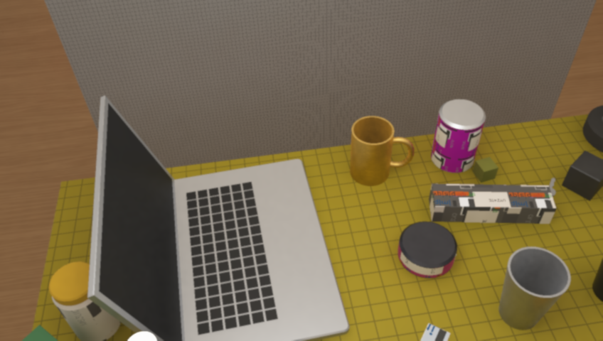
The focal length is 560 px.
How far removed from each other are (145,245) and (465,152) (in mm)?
529

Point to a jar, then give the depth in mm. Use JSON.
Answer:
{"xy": [78, 305], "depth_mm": 709}

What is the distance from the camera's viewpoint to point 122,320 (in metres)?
0.639

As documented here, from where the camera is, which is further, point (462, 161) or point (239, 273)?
point (462, 161)

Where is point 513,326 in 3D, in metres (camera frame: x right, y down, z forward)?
(0.291, 0.214, 0.772)

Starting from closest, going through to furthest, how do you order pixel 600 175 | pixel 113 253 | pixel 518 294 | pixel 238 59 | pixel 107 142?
pixel 113 253, pixel 518 294, pixel 107 142, pixel 600 175, pixel 238 59

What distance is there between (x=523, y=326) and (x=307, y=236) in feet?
1.087

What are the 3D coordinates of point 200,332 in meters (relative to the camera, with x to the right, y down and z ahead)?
(-0.138, 0.222, 0.774)

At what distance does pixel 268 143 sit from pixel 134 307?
0.793 meters

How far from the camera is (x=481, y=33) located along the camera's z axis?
49.82 inches

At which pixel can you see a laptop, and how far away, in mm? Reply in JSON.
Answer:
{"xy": [207, 248], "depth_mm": 869}

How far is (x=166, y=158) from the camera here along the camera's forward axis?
4.604 feet

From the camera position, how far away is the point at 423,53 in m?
1.284

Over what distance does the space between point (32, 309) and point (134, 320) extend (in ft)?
4.659

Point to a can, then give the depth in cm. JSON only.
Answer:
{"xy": [457, 136], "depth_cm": 90.9}

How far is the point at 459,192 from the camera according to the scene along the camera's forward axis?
89.4cm

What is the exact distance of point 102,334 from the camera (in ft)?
2.512

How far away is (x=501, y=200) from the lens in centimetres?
88.0

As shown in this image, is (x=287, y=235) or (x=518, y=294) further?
(x=287, y=235)

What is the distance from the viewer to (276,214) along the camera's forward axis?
2.992 feet

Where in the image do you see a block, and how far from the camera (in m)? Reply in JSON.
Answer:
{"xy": [585, 175], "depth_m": 0.901}
